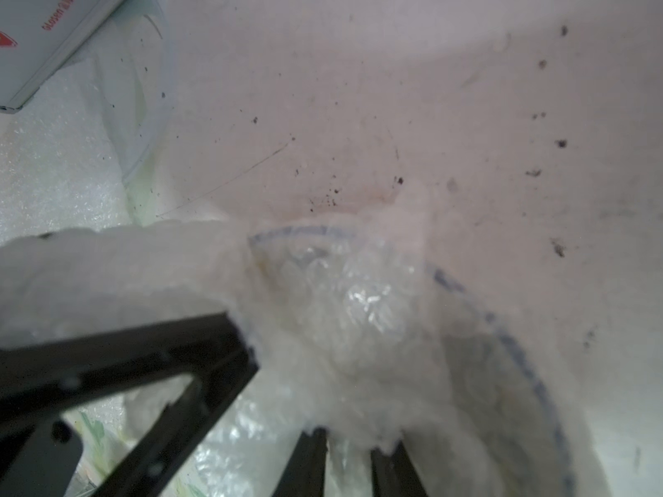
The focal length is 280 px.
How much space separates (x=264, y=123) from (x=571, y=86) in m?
0.116

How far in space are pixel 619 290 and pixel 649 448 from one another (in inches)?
2.04

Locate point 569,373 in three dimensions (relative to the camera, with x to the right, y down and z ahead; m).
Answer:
(0.083, 0.041, 0.091)

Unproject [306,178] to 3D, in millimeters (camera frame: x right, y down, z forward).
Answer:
(-11, -30, 129)

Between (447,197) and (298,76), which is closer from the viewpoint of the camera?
(447,197)

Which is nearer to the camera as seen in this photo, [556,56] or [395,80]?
[556,56]

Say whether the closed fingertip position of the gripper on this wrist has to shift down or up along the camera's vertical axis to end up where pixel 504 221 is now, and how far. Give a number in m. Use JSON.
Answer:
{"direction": "up", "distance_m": 0.062}

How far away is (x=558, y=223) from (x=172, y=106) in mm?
193

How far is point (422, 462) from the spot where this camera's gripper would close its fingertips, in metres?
0.026

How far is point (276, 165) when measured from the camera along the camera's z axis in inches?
5.36

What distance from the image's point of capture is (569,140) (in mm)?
80

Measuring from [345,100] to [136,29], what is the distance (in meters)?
0.139

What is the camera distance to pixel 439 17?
0.299ft

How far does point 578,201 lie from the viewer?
0.081 metres

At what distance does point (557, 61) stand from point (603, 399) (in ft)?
0.336

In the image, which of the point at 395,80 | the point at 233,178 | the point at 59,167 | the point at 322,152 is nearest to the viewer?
the point at 395,80

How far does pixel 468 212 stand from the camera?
3.83 inches

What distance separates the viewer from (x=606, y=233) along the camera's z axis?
0.079 metres

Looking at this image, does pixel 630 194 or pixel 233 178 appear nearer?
pixel 630 194

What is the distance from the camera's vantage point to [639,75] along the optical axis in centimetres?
7.1

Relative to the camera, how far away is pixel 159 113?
173 millimetres

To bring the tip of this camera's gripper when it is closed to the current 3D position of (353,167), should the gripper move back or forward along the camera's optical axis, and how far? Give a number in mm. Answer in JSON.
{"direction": "forward", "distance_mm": 23}

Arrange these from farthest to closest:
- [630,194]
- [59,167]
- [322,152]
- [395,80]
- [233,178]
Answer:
[59,167] → [233,178] → [322,152] → [395,80] → [630,194]

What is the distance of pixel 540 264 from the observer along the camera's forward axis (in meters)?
0.089

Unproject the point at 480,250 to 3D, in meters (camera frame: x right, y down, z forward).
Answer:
(0.054, 0.001, 0.097)

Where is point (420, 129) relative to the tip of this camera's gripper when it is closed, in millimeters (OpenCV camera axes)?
(26, -93, 7)
